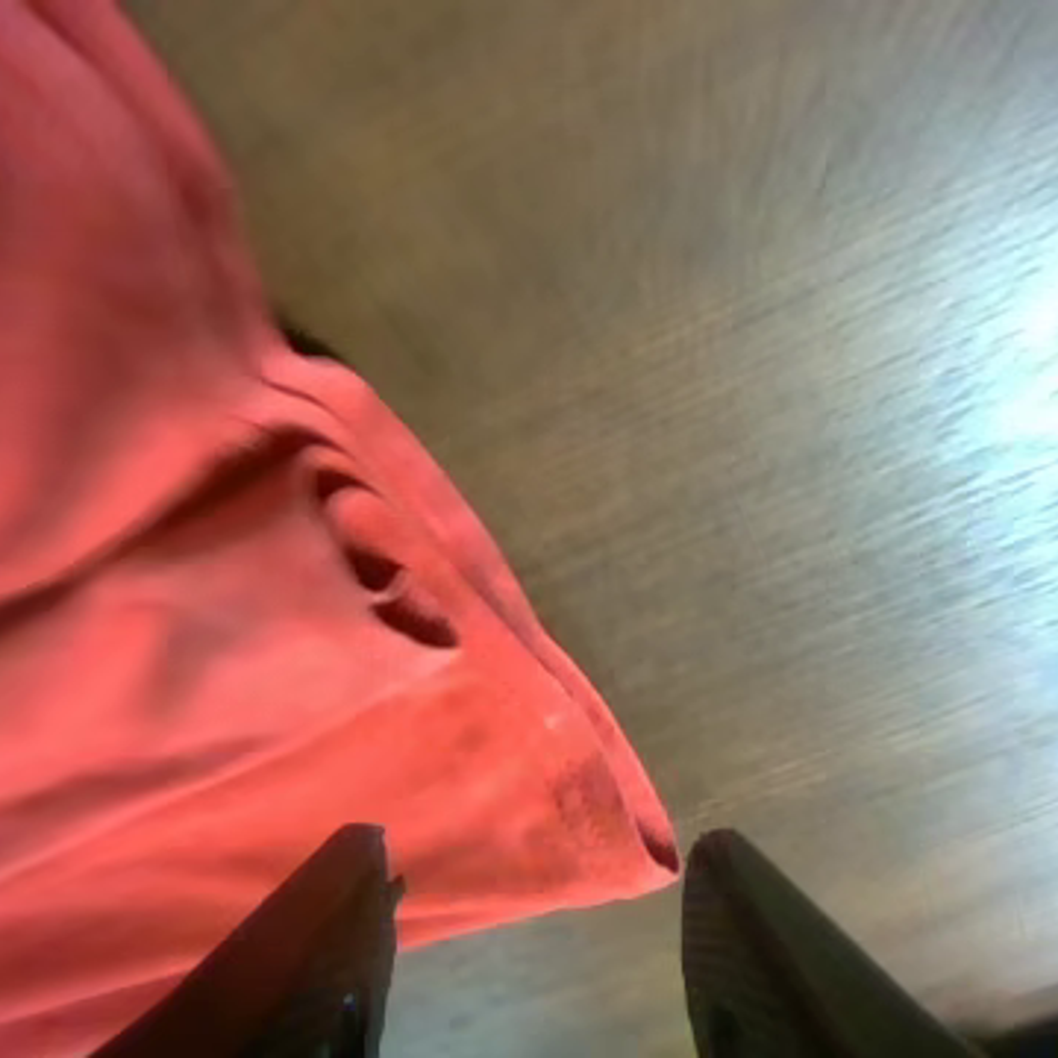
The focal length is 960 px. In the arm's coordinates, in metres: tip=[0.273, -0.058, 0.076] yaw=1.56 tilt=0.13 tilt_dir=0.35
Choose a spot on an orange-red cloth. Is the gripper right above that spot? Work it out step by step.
Orange-red cloth: at (69, 627)
Where the gripper would land: (515, 457)
Gap right in the picture ~ -0.088 m
Gap up in the picture ~ -0.035 m
Picture right, in the arm's axes = (cos(yaw), sin(yaw)) = (cos(1.56), sin(1.56)) = (0.011, 1.000)
Picture up, in the arm's axes = (-sin(yaw), cos(yaw)) = (-1.000, 0.011)
Move = gap right * picture right + gap up * picture up = -0.088 * (0.011, 1.000) + (-0.035) * (-1.000, 0.011) = (0.034, -0.088) m
Target = tip + move = (0.273, -0.058) + (0.034, -0.088) = (0.307, -0.146) m
Length of the move = sqrt(0.034**2 + (-0.088)**2) = 0.094 m
Lined up (within 0.02 m)? 0.094 >= 0.02, so no
